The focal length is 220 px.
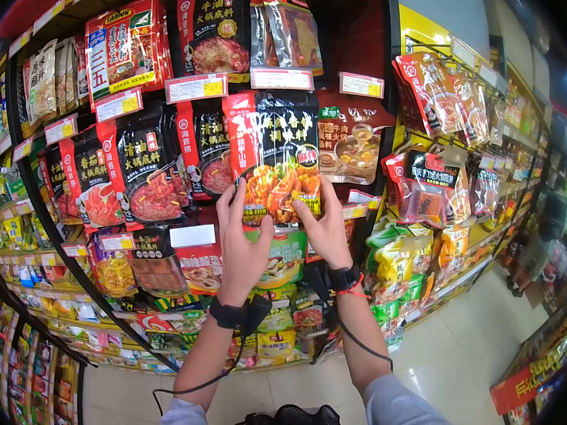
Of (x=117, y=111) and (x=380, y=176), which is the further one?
(x=380, y=176)

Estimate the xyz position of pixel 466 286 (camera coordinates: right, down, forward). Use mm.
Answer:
(1497, 595, 1236)

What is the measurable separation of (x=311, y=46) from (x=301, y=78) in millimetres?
120

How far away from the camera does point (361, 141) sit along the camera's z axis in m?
0.439

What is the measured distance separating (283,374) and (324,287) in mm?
1145

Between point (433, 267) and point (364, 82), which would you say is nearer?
point (364, 82)

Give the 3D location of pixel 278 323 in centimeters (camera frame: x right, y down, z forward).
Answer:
(-1.7, 43.4, 78.3)

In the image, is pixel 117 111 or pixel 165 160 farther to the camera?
pixel 165 160

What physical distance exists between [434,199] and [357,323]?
31.8 centimetres

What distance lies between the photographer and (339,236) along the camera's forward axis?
0.330 metres

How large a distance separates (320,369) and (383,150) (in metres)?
1.278

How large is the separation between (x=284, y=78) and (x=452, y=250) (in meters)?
0.677

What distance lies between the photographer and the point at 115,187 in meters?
0.325

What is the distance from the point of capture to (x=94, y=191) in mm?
337

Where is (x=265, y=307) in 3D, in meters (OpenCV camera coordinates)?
(-0.026, 0.142, 0.305)

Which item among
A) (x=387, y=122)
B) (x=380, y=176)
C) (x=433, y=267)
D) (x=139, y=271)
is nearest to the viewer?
(x=387, y=122)

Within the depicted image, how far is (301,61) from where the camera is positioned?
317 mm

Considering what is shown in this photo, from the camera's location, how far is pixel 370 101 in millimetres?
392

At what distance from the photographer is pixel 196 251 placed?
509 mm

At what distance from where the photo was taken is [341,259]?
1.070ft

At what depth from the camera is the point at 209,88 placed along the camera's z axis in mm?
281

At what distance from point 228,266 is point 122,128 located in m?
0.309

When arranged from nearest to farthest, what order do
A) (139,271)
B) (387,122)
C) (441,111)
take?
(441,111) → (387,122) → (139,271)
